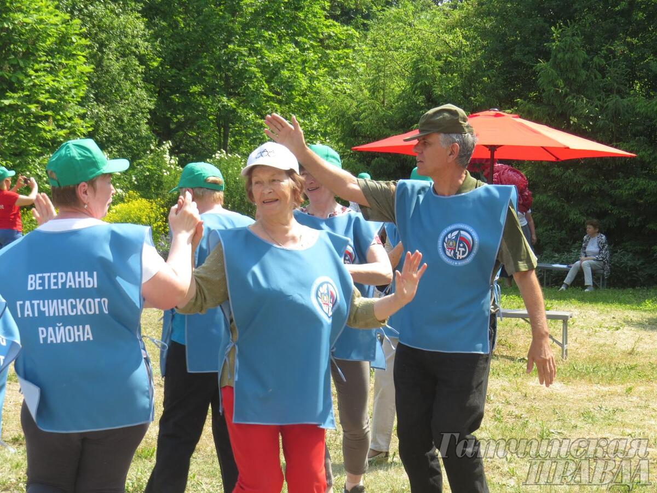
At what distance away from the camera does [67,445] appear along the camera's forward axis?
9.41 ft

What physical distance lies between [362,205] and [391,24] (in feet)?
92.0

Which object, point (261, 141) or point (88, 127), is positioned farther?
point (261, 141)

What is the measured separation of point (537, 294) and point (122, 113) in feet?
78.0

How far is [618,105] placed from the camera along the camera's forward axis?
1766cm

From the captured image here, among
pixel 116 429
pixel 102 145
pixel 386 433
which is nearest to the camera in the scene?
pixel 116 429

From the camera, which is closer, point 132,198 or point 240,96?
point 132,198

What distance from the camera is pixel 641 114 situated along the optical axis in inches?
693

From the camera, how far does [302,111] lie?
30.8 meters

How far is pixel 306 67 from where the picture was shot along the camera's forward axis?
101 feet

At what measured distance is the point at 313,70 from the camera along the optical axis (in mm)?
31250

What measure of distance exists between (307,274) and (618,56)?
18.2 m

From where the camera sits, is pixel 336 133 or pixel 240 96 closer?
pixel 336 133

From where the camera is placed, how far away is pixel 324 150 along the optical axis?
15.3 feet

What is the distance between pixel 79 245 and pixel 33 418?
2.22ft

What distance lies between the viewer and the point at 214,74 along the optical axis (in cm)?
3039

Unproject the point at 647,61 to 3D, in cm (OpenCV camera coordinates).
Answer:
(788, -456, 1877)

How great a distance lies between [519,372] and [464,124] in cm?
488

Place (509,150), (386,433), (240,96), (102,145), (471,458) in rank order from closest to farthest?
(471,458) → (386,433) → (509,150) → (102,145) → (240,96)

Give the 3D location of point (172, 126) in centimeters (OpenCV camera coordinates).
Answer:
(-658, -506, 3203)

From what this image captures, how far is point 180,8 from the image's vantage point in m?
30.6

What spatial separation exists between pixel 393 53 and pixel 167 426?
2004cm

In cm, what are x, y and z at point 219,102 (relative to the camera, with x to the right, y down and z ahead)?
(-425, -559, 2958)
